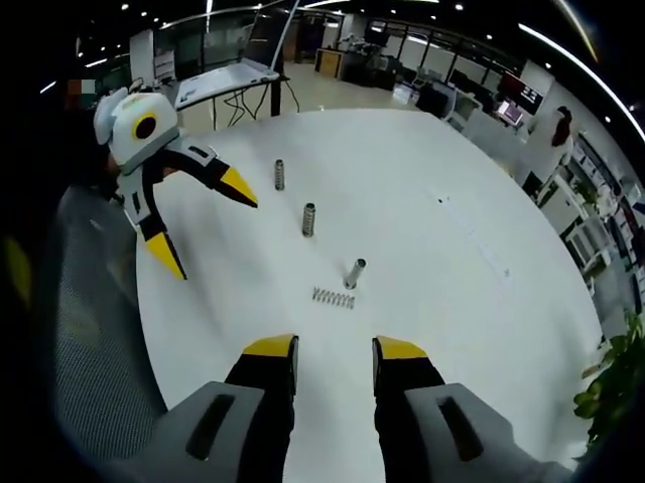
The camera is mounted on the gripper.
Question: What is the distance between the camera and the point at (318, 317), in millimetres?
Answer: 248 millimetres.

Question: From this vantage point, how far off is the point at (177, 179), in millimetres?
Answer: 351 millimetres.

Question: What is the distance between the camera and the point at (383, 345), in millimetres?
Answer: 93 millimetres.

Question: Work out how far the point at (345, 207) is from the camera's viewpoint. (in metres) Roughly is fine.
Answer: 0.36 metres.

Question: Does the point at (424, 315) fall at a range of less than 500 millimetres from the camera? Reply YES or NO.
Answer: YES.

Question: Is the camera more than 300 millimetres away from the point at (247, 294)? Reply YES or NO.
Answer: NO.

